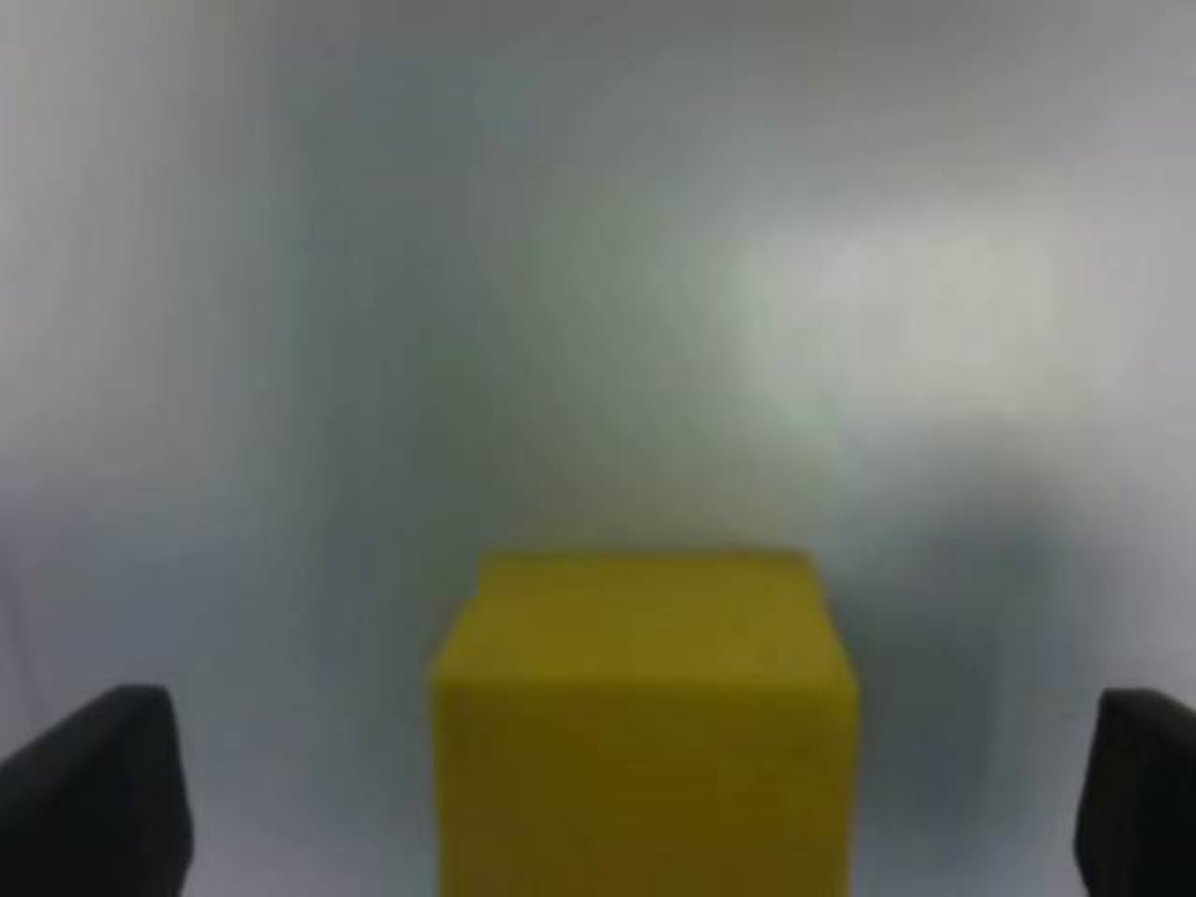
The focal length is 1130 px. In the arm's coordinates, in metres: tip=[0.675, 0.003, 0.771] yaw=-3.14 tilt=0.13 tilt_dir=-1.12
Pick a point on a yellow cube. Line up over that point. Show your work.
Yellow cube: pixel (645, 718)
Going straight down, the gripper lands at: (639, 732)
Error right in the picture ≈ 0.001 m
Error up in the picture ≈ 0.005 m
Picture right, in the arm's axes = (cos(yaw), sin(yaw)) = (cos(-3.14), sin(-3.14)) = (-1.000, -0.002)
Picture up, in the arm's axes = (-sin(yaw), cos(yaw)) = (0.002, -1.000)
Move = error right × picture right + error up × picture up = 0.001 × (-1.000, -0.002) + 0.005 × (0.002, -1.000) = (-0.001, -0.005) m
Target = tip + move = (0.675, 0.003) + (-0.001, -0.005) = (0.674, -0.002) m
Length of the move = √((-0.001)² + (-0.005)²) = 0.005 m
Lined up already (within 0.02 m)? 0.005 < 0.02, so yes
